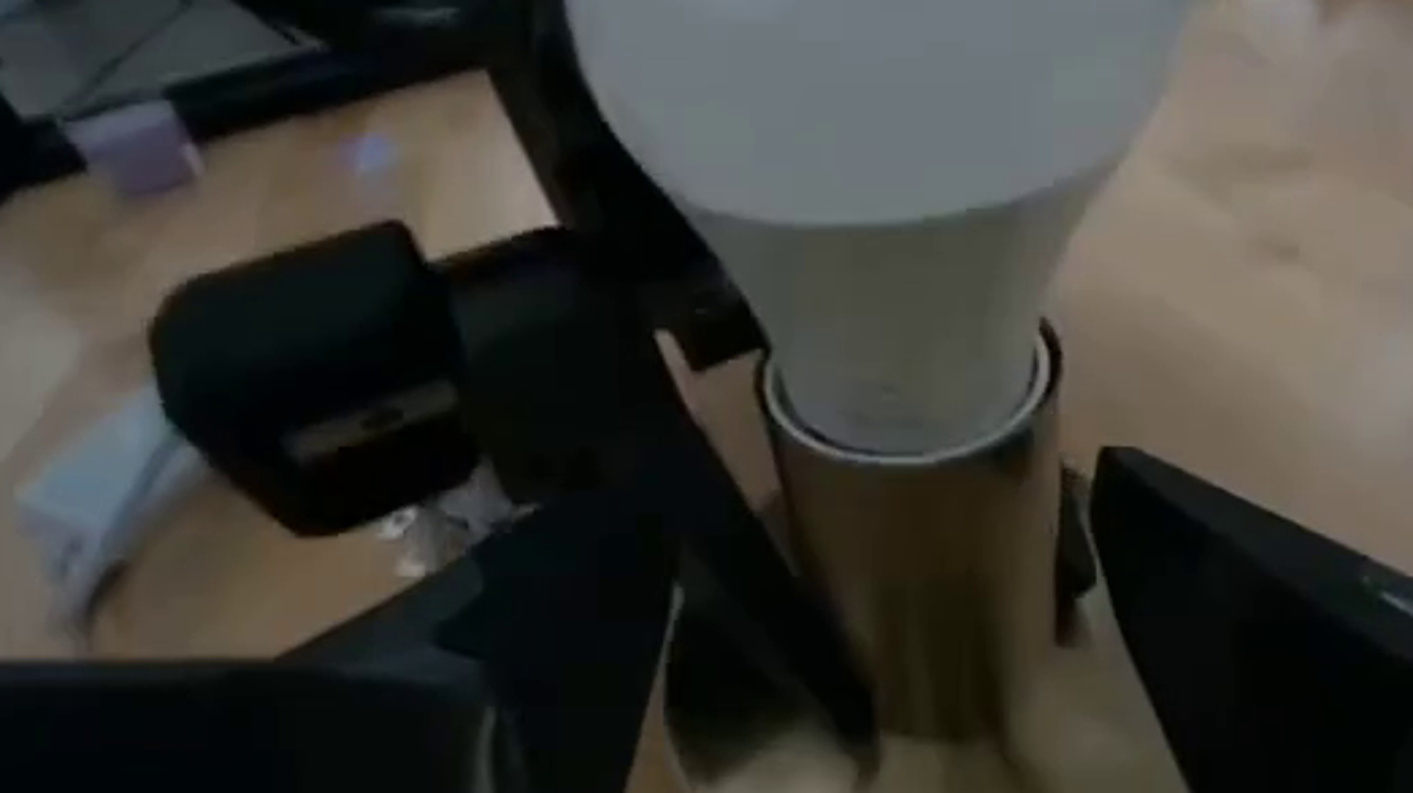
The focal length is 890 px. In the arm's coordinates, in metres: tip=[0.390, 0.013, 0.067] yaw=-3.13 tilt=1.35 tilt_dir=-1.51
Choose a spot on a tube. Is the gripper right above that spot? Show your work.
Tube: at (916, 556)
Spot straight below the gripper: (886, 485)
Error right in the picture: about 0.002 m
Error up in the picture: about 0.002 m
Picture right, in the arm's axes = (cos(yaw), sin(yaw)) = (cos(-3.13), sin(-3.13)) = (-1.000, -0.012)
Picture up, in the arm's axes = (-sin(yaw), cos(yaw)) = (0.012, -1.000)
Move = error right * picture right + error up * picture up = 0.002 * (-1.000, -0.012) + 0.002 * (0.012, -1.000) = (-0.002, -0.002) m
Target = tip + move = (0.390, 0.013) + (-0.002, -0.002) = (0.388, 0.011) m
Length of the move = sqrt((-0.002)^2 + (-0.002)^2) = 0.003 m
Lined up (within 0.02 m)? 0.003 < 0.02, so yes
